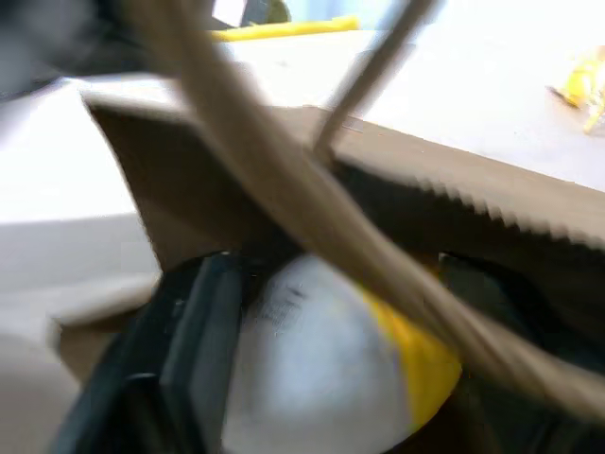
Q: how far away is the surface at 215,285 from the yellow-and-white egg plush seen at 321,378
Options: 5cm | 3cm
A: 3cm
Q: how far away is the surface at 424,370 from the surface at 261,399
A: 4cm
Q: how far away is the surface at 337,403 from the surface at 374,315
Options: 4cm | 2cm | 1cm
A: 2cm
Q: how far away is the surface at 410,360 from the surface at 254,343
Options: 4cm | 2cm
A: 4cm
